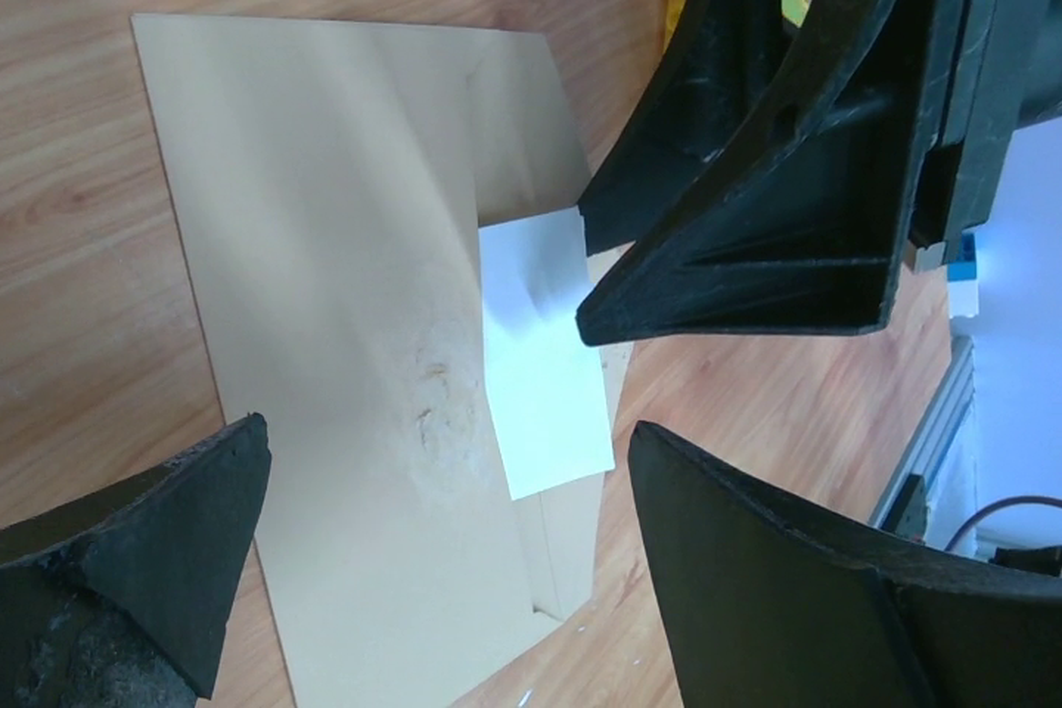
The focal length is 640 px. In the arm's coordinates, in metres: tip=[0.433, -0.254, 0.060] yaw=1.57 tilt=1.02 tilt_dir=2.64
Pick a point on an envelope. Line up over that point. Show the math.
Envelope: pixel (366, 139)
Where the gripper would land: (345, 411)
Gap right in the image: about 0.003 m
Gap up in the image: about 0.078 m
Image right, in the arm's axes = (cos(yaw), sin(yaw)) = (cos(1.57), sin(1.57)) = (0.001, 1.000)
Image up, in the arm's axes = (-sin(yaw), cos(yaw)) = (-1.000, 0.001)
Move = gap right * image right + gap up * image up = 0.003 * (0.001, 1.000) + 0.078 * (-1.000, 0.001) = (-0.078, 0.003) m
Target = tip + move = (0.433, -0.254) + (-0.078, 0.003) = (0.355, -0.251) m
Length of the move = sqrt((-0.078)^2 + 0.003^2) = 0.078 m
Lined up before moving (within 0.02 m)? 0.078 >= 0.02, so no
